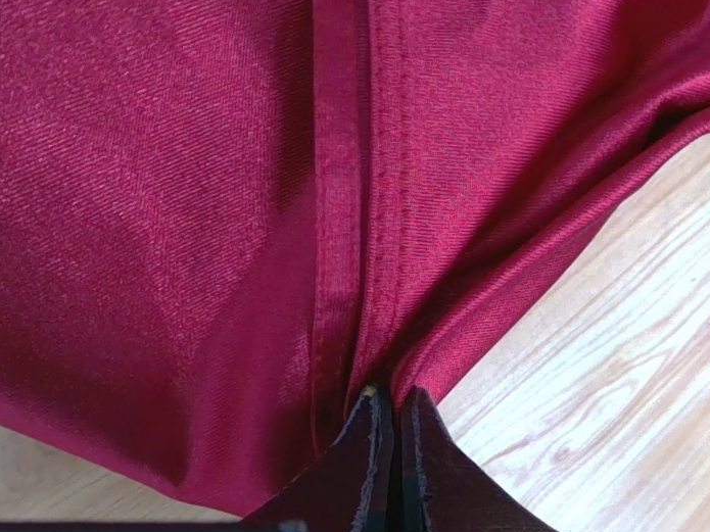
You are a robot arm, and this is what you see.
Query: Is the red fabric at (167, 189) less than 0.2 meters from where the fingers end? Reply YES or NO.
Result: YES
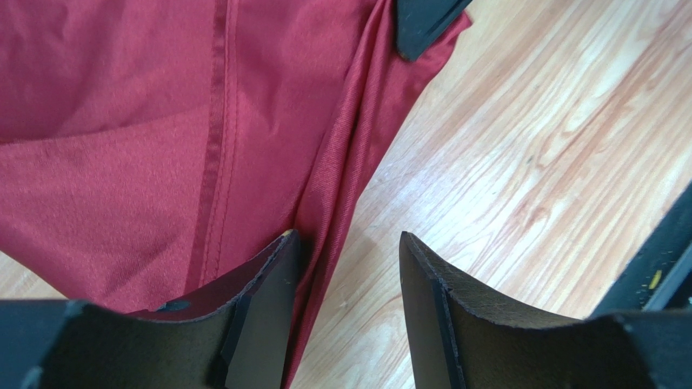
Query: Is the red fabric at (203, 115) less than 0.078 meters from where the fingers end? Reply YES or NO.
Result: NO
